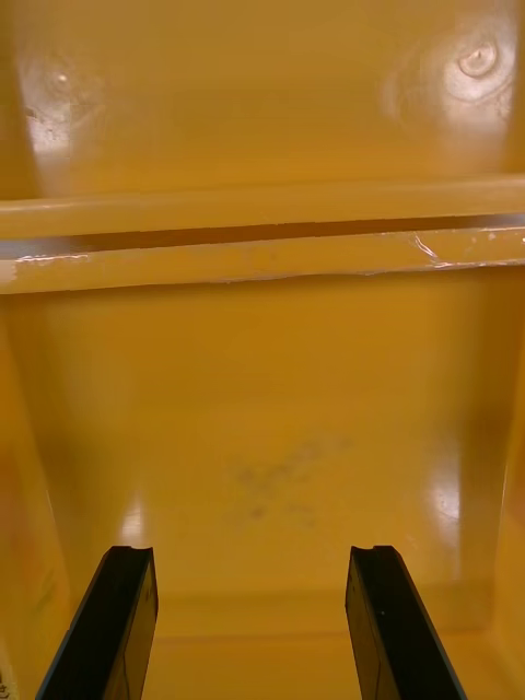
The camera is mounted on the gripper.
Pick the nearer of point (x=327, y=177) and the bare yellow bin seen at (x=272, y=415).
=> point (x=327, y=177)
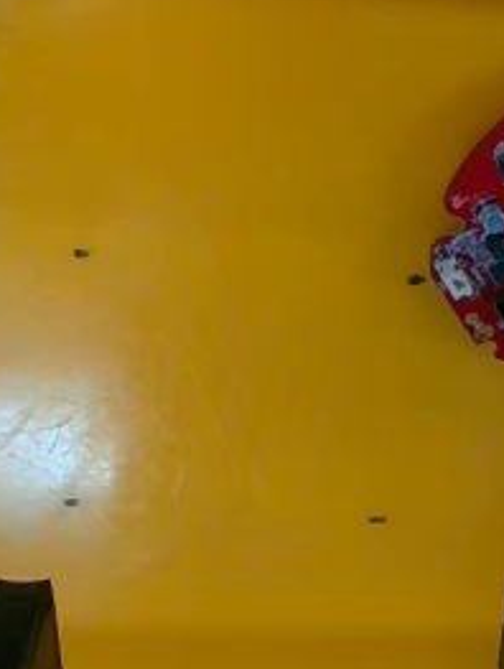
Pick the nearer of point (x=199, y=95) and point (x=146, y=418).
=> point (x=199, y=95)
